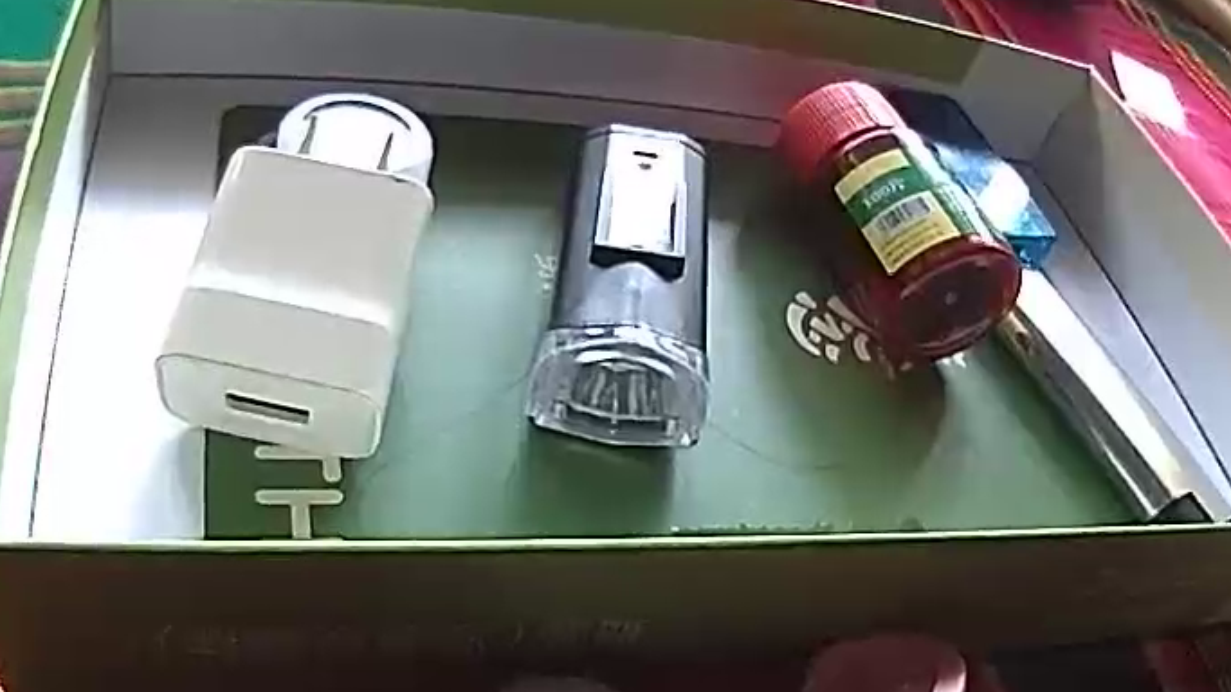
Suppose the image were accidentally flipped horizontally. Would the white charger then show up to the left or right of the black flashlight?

right

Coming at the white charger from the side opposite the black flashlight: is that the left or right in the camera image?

left

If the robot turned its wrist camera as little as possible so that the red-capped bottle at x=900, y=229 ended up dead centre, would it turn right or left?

right

